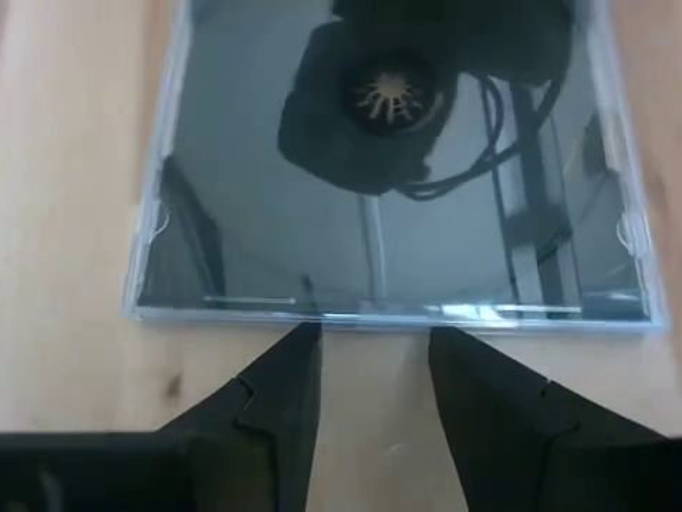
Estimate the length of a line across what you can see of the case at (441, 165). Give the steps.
Physical size ≈ 14.0 cm
Opposite edges: (148, 165), (638, 165)
Size in the image = 638 - 148 = 490 px
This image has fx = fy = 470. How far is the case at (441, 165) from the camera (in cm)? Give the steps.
Depth = focal length * physical size / size in the image = 470 * 14.0 / 490 = 13.4 cm
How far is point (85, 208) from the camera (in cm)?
12.6
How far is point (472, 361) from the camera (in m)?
0.083
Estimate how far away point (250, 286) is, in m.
0.118
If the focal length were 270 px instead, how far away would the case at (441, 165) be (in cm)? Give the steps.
Depth = focal length * physical size / size in the image = 270 * 14.0 / 490 = 7.7 cm
